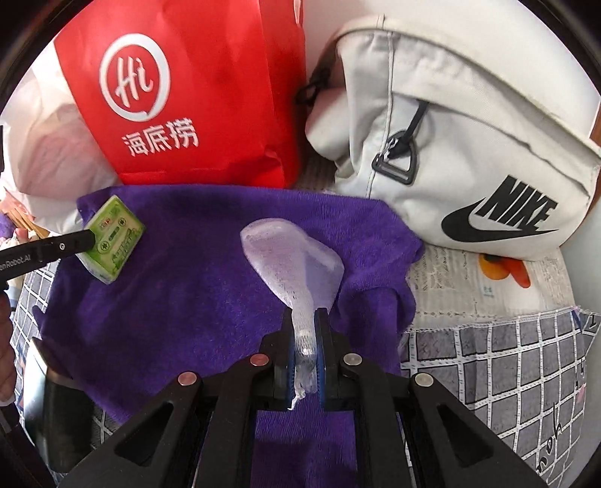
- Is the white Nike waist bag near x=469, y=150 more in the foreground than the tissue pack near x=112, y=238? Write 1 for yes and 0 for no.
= 1
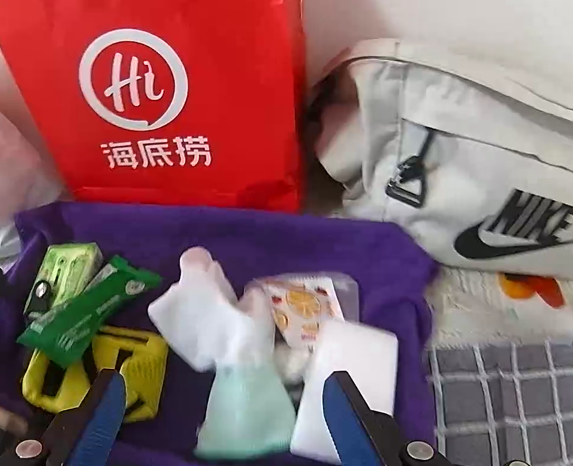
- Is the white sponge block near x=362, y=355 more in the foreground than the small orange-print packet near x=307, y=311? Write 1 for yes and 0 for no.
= 1
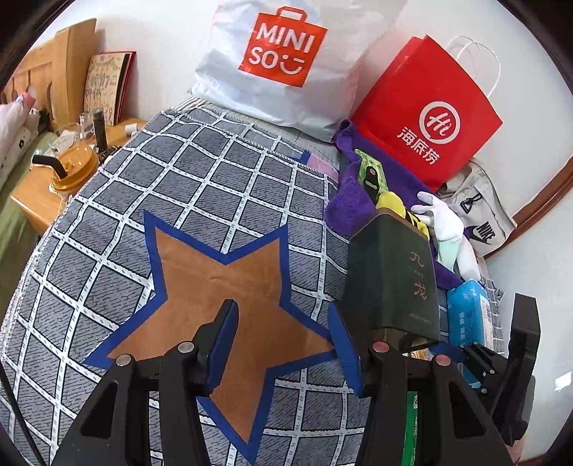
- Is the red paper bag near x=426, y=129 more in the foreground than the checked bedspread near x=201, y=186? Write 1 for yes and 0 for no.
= 0
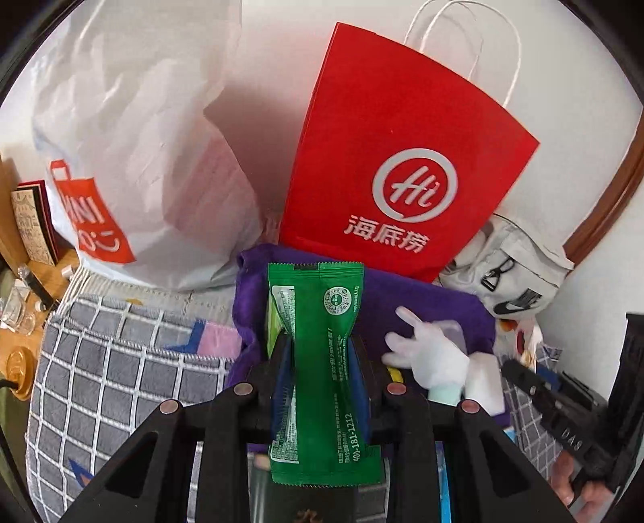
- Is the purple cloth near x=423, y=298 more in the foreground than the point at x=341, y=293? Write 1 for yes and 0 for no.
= 0
